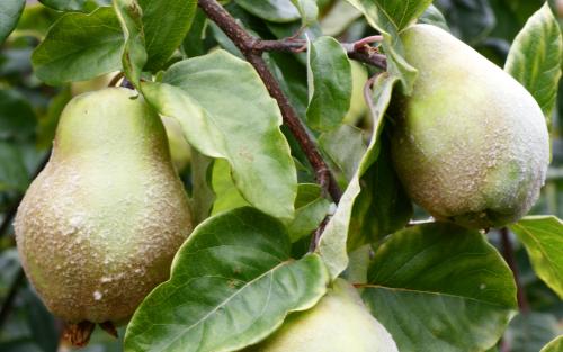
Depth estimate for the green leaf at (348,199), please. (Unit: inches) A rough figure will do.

Somewhere near 25 in.

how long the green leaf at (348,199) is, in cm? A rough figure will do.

Roughly 9 cm.

